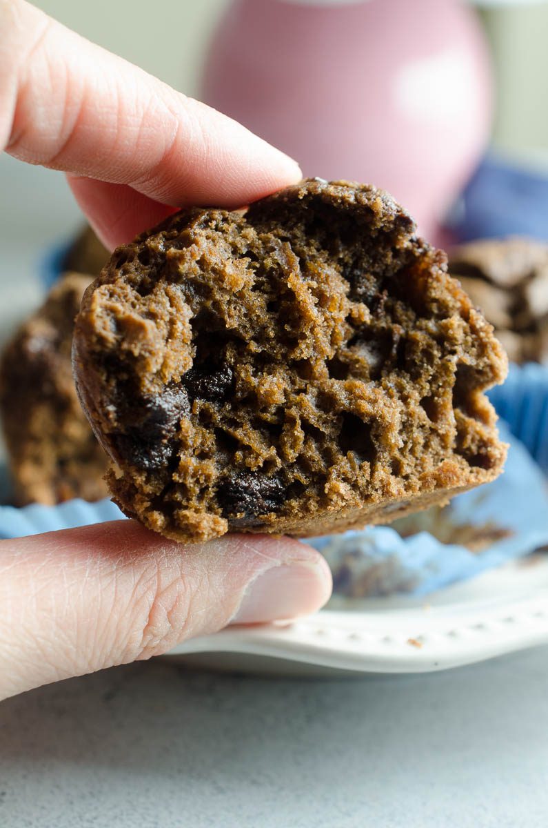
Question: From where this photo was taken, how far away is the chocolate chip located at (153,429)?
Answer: 18.0 cm

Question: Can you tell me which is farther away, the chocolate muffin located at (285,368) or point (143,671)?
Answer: point (143,671)

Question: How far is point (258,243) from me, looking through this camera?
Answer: 19.2 cm

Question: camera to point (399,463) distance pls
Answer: 19.2 cm

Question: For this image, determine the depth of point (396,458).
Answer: 19.2 cm

